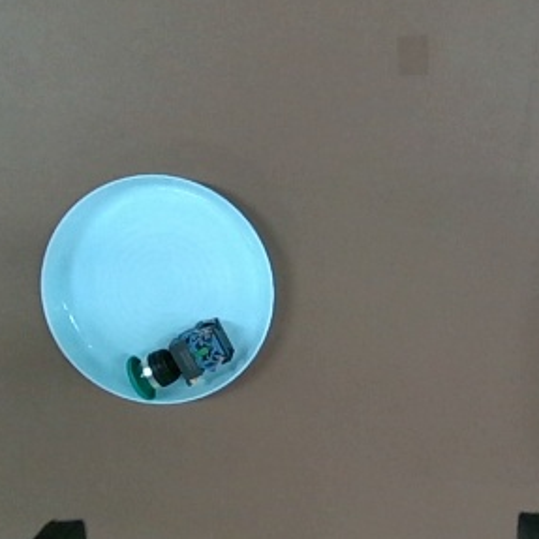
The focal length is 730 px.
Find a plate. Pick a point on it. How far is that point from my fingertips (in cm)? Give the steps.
Where the fingertips would meet: at (307, 531), depth ≈ 16.4 cm
Plate: at (153, 256), depth ≈ 58.5 cm
Ahead = object depth - fingertip depth = 58.5 - 16.4 = 42.1 cm
Right of the fingertips ≈ -15.1 cm
Down from the fingertips ≈ -6.2 cm
Total distance = sqrt(ahead^2 + right^2 + down^2) = sqrt(42.1^2 + (-15.1)^2 + (-6.2)^2) = 45.2 cm
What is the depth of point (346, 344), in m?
0.595
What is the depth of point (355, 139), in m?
0.570
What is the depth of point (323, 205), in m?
0.579
